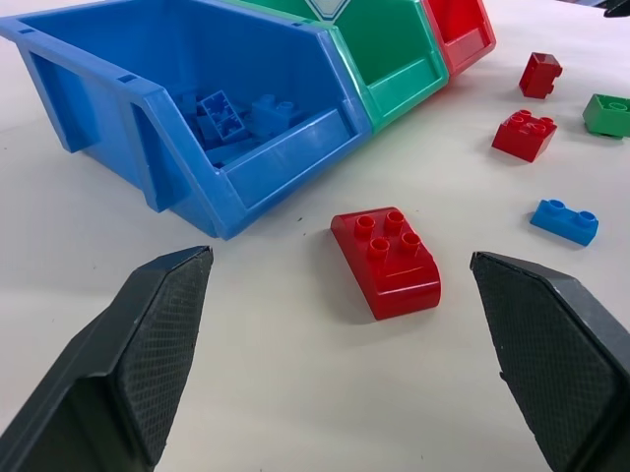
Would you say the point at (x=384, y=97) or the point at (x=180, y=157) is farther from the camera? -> the point at (x=384, y=97)
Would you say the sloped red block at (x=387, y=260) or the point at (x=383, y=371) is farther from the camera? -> the sloped red block at (x=387, y=260)
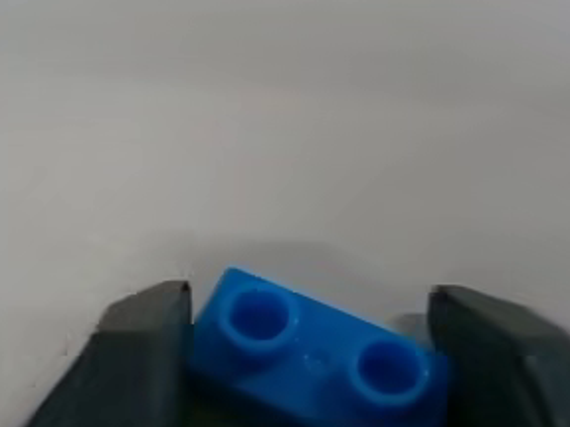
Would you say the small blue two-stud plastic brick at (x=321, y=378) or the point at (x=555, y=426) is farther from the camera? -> the small blue two-stud plastic brick at (x=321, y=378)
